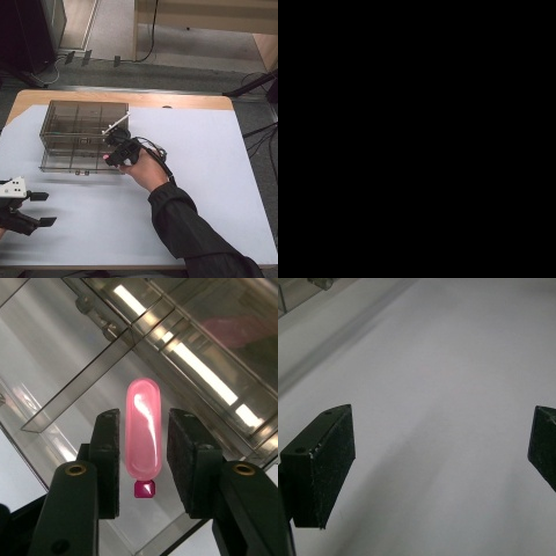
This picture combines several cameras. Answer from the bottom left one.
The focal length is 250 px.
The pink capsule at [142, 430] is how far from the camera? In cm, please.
The camera is 8.9 cm from the pink capsule at [142, 430].
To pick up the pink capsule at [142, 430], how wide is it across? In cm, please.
It's about 1.3 cm across.
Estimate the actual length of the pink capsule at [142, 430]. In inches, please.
Roughly 1.7 in at its longest.
